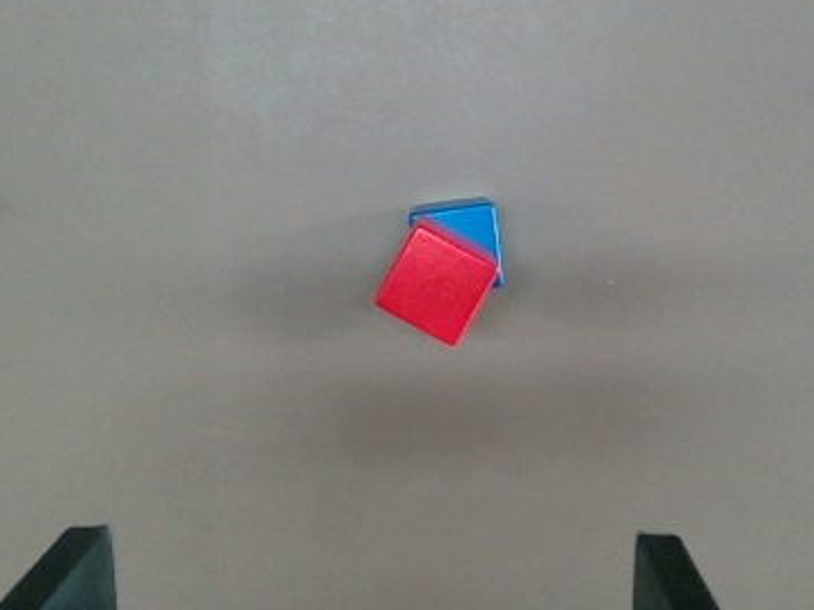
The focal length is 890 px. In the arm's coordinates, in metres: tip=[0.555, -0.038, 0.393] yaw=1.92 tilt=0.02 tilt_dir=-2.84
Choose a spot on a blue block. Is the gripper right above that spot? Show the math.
Blue block: at (472, 220)
Spot straight below the gripper: (413, 290)
Gap right in the picture ≈ 0.033 m
Gap up in the picture ≈ 0.033 m
Picture right, in the arm's axes = (cos(yaw), sin(yaw)) = (cos(1.92), sin(1.92)) = (-0.342, 0.940)
Picture up, in the arm's axes = (-sin(yaw), cos(yaw)) = (-0.940, -0.342)
Move = gap right * picture right + gap up * picture up = 0.033 * (-0.342, 0.940) + 0.033 * (-0.940, -0.342) = (-0.042, 0.020) m
Target = tip + move = (0.555, -0.038) + (-0.042, 0.020) = (0.513, -0.018) m
Distance to move = sqrt((-0.042)^2 + 0.020^2) = 0.047 m
Lined up (within 0.02 m)? 0.047 >= 0.02, so no
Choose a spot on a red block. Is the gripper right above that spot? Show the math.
Red block: at (442, 277)
Spot straight below the gripper: (413, 290)
Gap right in the picture ≈ 0.015 m
Gap up in the picture ≈ 0.006 m
Picture right, in the arm's axes = (cos(yaw), sin(yaw)) = (cos(1.92), sin(1.92)) = (-0.342, 0.940)
Picture up, in the arm's axes = (-sin(yaw), cos(yaw)) = (-0.940, -0.342)
Move = gap right * picture right + gap up * picture up = 0.015 * (-0.342, 0.940) + 0.006 * (-0.940, -0.342) = (-0.011, 0.012) m
Target = tip + move = (0.555, -0.038) + (-0.011, 0.012) = (0.544, -0.026) m
Distance to move = sqrt((-0.011)^2 + 0.012^2) = 0.016 m
Lined up (within 0.02 m)? 0.016 < 0.02, so yes
